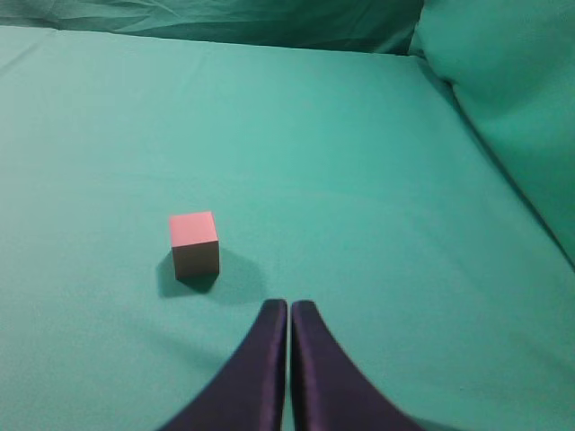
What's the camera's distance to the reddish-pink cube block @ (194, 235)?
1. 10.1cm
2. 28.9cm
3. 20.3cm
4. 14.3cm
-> 2
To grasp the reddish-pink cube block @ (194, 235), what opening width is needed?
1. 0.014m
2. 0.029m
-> 2
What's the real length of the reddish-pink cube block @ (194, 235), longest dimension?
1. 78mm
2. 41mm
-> 2
